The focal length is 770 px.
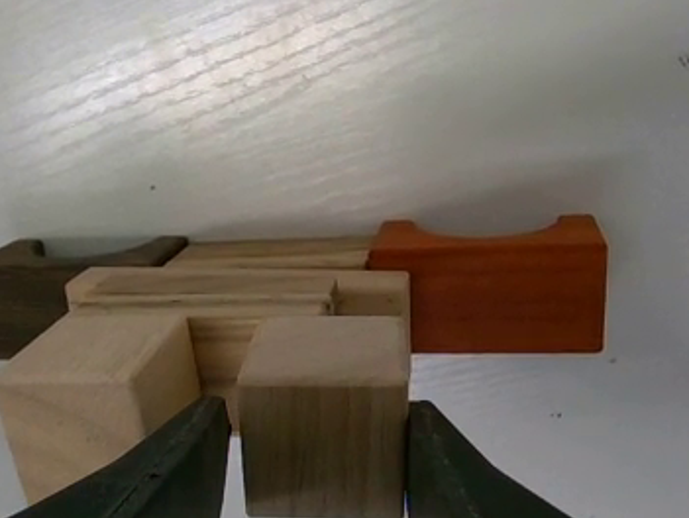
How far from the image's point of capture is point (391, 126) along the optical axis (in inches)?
8.57

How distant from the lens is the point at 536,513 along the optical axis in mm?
89

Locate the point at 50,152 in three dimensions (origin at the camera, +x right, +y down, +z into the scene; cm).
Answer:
(-9.0, -3.2, 23.8)

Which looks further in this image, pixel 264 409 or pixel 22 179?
pixel 22 179

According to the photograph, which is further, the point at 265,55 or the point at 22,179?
the point at 22,179

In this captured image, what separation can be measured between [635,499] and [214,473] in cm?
16.1

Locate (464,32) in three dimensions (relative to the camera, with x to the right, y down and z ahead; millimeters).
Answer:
(31, -59, 207)

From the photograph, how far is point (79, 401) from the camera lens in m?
0.139

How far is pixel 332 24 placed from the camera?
0.696 feet

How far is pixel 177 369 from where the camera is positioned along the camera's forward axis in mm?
156

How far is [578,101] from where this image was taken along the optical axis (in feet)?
0.680

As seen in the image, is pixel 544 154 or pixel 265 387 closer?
pixel 265 387

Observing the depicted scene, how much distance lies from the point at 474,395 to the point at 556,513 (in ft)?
0.491

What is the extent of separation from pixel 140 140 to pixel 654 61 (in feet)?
0.473

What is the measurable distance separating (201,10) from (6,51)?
0.062 metres

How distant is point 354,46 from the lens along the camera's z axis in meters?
0.213

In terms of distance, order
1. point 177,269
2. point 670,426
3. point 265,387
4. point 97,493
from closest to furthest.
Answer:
point 97,493, point 265,387, point 177,269, point 670,426

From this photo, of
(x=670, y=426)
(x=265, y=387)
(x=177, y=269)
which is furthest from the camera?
(x=670, y=426)

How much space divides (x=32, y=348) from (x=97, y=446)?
0.025m

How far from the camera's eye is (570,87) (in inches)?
8.13

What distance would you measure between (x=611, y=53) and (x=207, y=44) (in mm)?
109

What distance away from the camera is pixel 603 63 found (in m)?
0.203

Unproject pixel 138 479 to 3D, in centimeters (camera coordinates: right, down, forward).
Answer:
(-2.7, 2.9, 9.9)
